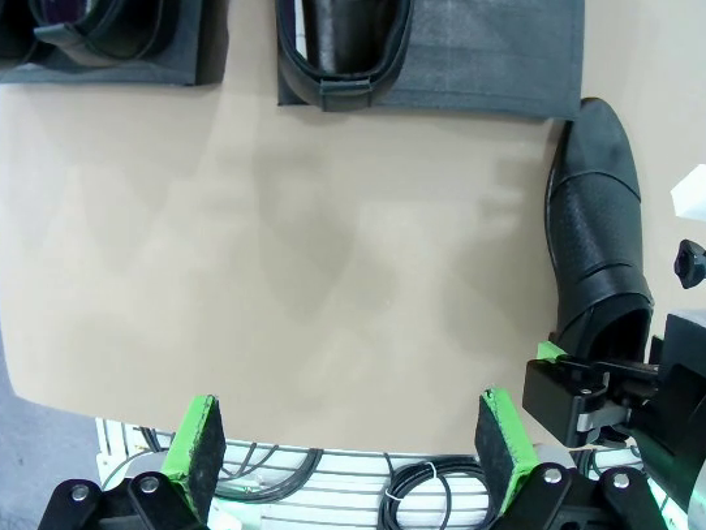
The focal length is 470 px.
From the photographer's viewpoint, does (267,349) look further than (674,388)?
Yes

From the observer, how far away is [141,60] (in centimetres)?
28.2

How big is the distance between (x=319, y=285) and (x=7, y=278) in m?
0.317

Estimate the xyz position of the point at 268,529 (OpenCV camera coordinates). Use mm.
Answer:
(-115, 370, 580)

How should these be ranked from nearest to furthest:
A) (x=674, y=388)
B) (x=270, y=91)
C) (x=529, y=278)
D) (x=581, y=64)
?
(x=674, y=388) < (x=581, y=64) < (x=270, y=91) < (x=529, y=278)

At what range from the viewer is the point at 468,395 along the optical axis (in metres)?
0.394

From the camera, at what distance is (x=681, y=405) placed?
151 mm

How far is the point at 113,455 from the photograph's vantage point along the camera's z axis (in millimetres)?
565

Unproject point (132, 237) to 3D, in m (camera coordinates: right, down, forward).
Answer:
(-0.189, -0.024, 0.373)

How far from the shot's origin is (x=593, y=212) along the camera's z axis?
1.045ft

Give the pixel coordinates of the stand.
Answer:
(490,33)

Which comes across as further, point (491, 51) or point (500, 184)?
point (500, 184)

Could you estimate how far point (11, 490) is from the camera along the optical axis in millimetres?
1421

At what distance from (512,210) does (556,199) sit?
0.133 ft

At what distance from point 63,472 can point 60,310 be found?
4.833 ft

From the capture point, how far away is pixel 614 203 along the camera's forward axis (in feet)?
1.058

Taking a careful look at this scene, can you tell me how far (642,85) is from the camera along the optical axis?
34.8cm

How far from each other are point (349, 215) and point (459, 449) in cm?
23.4
